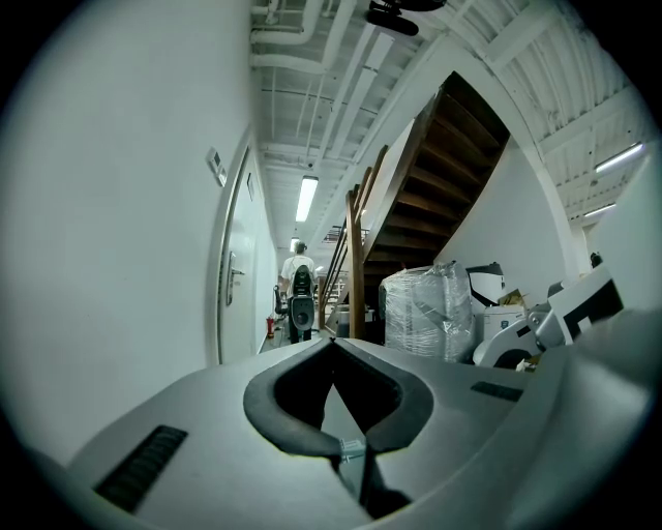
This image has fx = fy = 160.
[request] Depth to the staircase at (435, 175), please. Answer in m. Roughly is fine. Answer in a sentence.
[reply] The range from the camera to the staircase at (435, 175) is 1.8 meters.
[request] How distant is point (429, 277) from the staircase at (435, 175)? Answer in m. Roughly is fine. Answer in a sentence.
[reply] The distance of the staircase at (435, 175) from point (429, 277) is about 1.5 meters.
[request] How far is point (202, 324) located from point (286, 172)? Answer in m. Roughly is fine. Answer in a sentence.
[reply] As the crow flies, point (202, 324) to point (286, 172) is 2.5 meters.
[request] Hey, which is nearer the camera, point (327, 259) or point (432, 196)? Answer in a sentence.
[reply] When point (327, 259) and point (432, 196) are compared by distance to the camera, the closer is point (432, 196).
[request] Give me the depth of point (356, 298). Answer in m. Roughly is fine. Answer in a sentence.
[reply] From where the picture was taken, point (356, 298) is about 2.4 meters away.
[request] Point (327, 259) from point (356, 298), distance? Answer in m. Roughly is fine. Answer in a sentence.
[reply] The 3D distance between point (327, 259) and point (356, 298) comes to 1.5 meters.
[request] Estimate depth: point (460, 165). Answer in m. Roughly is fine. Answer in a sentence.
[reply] The camera depth at point (460, 165) is 1.6 meters.
